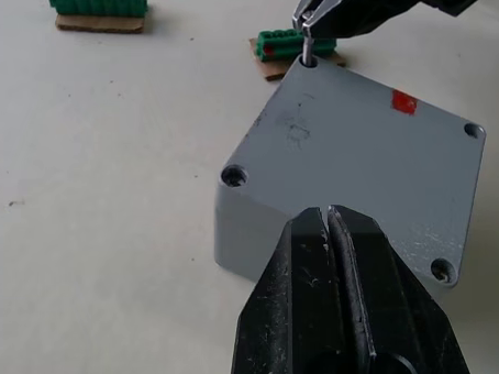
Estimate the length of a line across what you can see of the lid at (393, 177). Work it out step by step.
Physical size ≈ 7.6 cm
Endpoints: (259, 117), (470, 212)
Size in pixels = √((470 − 259)² + (212 − 117)²) = 231 px
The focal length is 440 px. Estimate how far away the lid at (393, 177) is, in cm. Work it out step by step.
Distance from the camera = focal length × physical size ÷ size in pixels = 440 × 7.6 ÷ 231 = 14.5 cm
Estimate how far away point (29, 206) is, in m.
0.173
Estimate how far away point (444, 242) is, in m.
0.128
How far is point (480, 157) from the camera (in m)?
0.152
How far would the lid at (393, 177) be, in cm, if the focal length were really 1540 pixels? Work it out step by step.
Distance from the camera = focal length × physical size ÷ size in pixels = 1540 × 7.6 ÷ 231 = 50.7 cm
